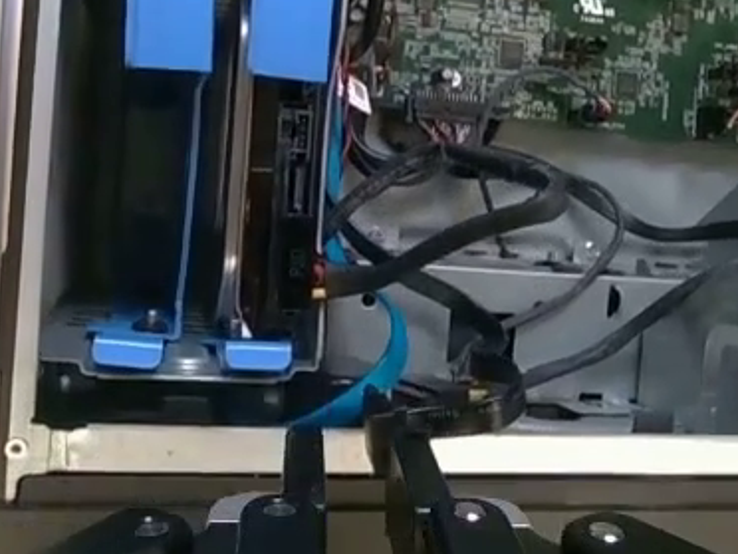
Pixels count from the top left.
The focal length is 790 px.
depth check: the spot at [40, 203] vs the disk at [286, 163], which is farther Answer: disk at [286, 163]
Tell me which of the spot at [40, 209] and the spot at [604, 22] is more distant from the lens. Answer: spot at [604, 22]
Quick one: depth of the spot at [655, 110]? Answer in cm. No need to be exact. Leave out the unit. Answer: 37
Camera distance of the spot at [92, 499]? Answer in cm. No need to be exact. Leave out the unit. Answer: 17
